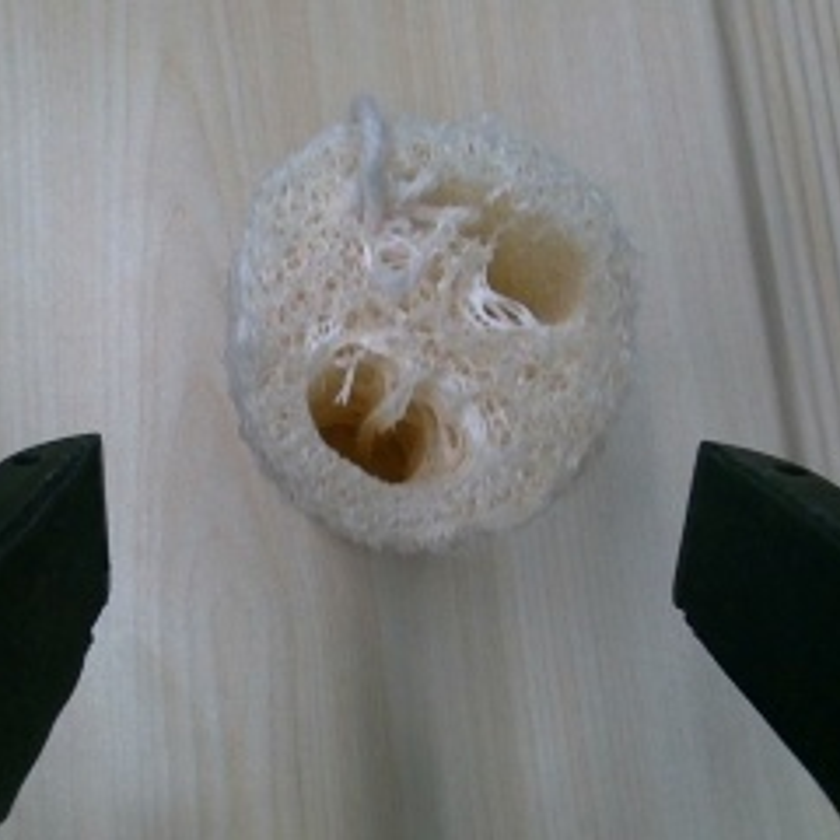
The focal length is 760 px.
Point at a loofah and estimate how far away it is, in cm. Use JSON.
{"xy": [435, 271], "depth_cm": 10.5}
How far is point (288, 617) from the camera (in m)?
0.18
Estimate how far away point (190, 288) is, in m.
0.19
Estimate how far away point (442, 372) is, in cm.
10.6
